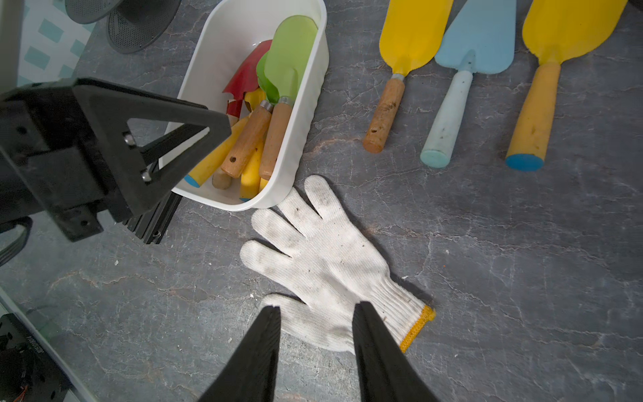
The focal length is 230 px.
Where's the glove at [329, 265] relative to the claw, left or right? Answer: Right
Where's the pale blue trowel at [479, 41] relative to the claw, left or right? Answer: Right
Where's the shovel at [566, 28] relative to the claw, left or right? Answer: Right
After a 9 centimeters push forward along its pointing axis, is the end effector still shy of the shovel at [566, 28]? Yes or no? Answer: Yes
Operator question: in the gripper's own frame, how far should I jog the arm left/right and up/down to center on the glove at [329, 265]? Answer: 12 millimeters right; 86 millimeters down
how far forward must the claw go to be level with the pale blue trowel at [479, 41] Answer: ~223 millimeters
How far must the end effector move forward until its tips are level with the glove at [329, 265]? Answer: ~125 millimeters
